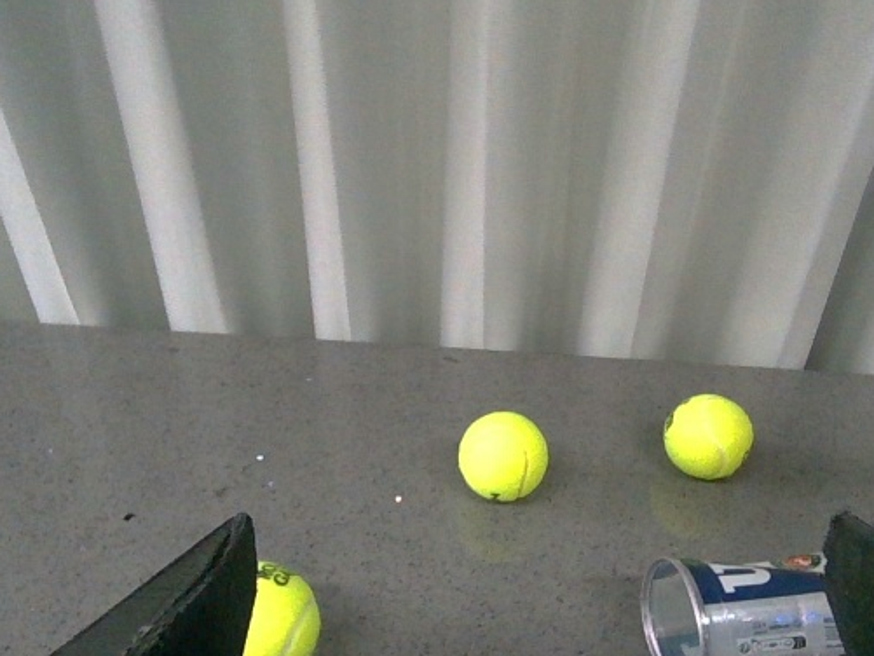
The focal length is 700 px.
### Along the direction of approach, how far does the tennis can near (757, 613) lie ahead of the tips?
183mm

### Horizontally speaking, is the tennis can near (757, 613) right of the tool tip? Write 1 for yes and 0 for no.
1

